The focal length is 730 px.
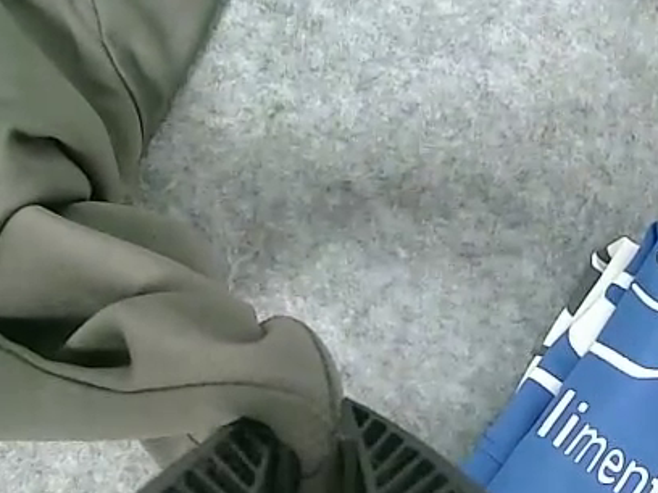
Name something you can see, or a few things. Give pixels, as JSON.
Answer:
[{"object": "olive shirt", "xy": [20, 232]}]

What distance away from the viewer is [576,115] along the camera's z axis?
27.6 cm

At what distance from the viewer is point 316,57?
269 mm

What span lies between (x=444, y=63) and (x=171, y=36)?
97 mm

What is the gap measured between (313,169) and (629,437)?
0.487 ft

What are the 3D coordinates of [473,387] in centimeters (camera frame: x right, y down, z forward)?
(5.6, 5.5, 27.7)

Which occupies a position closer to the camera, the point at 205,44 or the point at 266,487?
the point at 266,487

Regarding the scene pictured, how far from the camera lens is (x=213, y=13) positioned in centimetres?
26.6

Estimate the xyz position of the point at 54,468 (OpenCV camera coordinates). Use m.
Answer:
(-0.100, 0.081, 0.267)

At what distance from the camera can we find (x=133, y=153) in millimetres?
256

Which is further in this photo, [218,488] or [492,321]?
[492,321]

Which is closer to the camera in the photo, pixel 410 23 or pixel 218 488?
pixel 218 488

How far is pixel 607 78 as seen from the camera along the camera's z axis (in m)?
0.277

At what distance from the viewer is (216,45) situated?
0.267m

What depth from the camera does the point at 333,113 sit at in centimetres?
27.0

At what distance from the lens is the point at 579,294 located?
275 millimetres

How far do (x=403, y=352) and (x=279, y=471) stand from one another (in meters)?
0.159

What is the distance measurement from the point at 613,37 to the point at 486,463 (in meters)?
0.166
